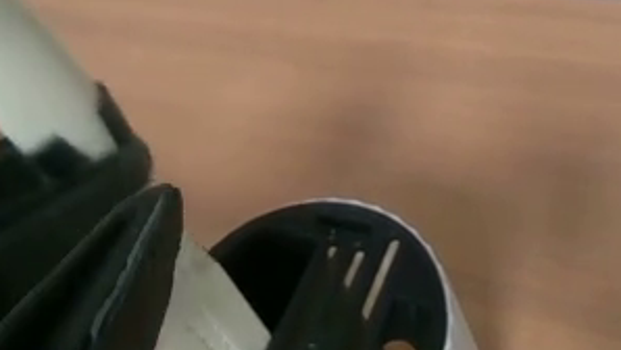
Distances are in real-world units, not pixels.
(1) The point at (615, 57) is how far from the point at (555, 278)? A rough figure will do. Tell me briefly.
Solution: approx 25 cm
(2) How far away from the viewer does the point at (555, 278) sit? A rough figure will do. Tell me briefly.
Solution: 53 cm.
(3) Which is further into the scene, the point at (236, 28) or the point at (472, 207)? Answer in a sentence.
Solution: That would be the point at (236, 28).
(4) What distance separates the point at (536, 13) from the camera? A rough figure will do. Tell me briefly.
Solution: About 71 cm from the camera.
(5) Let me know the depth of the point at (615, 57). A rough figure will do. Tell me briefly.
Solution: 65 cm from the camera.
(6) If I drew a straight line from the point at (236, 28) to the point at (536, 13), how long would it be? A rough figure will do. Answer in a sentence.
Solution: It's about 37 cm.
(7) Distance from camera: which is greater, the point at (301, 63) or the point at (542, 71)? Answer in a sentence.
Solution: I think the point at (301, 63).
